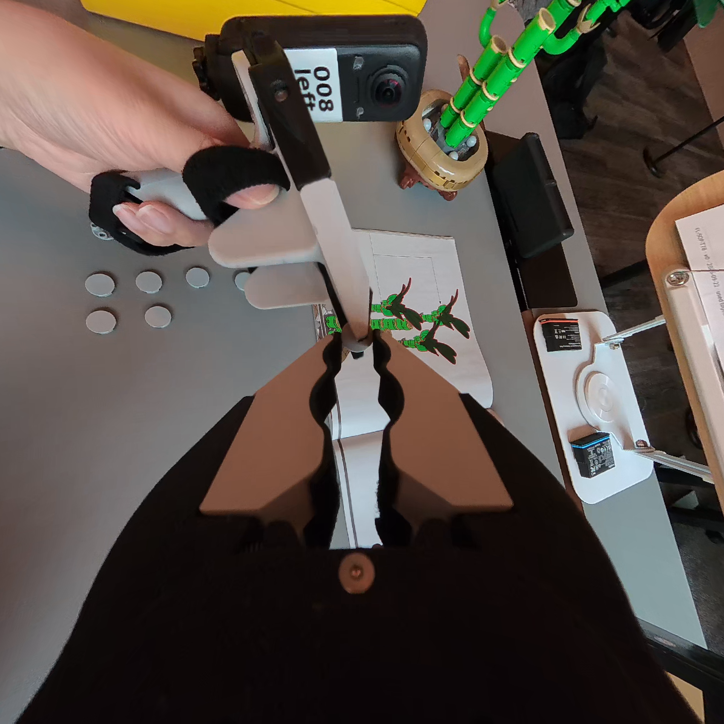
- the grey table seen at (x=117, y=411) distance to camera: 20cm
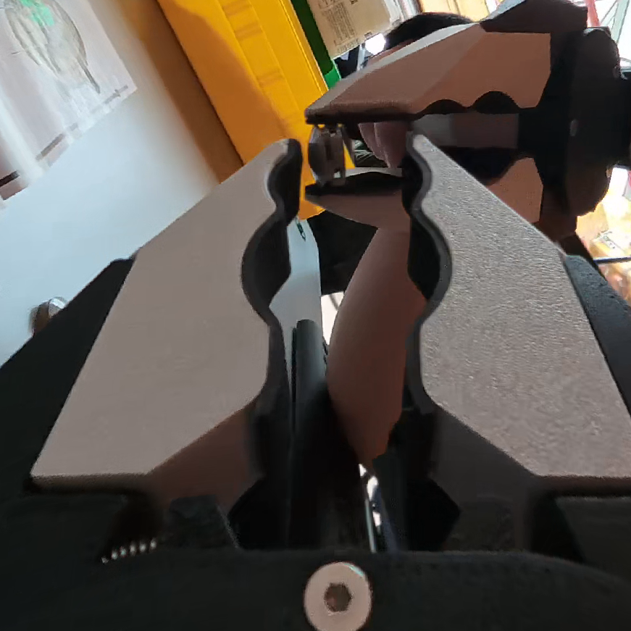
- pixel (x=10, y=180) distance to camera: 21cm
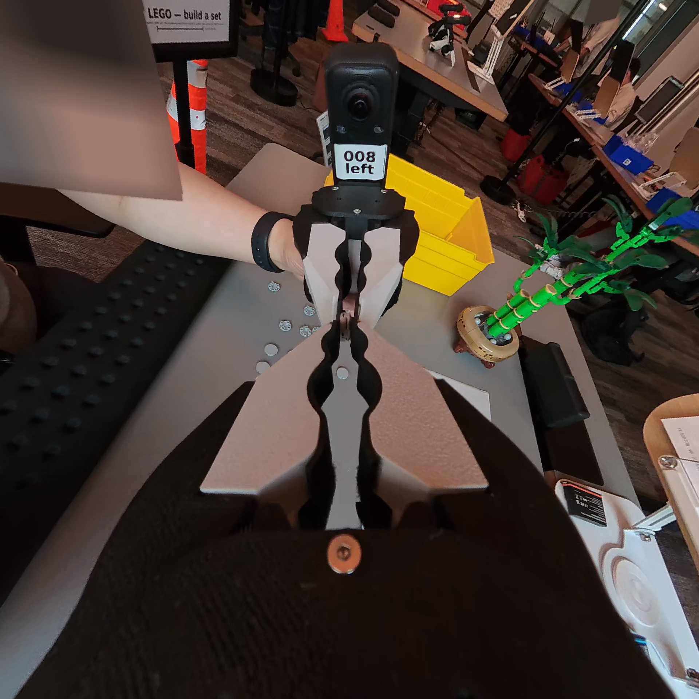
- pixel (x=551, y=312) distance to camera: 66cm
